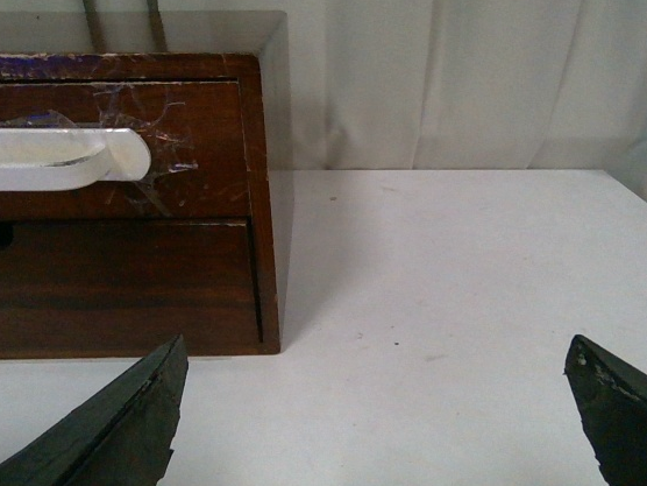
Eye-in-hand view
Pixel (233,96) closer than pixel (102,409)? No
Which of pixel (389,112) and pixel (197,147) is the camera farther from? pixel (389,112)
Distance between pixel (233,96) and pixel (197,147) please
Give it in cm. 3.6
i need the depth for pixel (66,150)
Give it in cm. 25.4
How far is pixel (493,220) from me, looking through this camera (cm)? 53.3
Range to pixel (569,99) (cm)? 58.4
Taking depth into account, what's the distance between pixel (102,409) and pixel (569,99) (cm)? 65.3
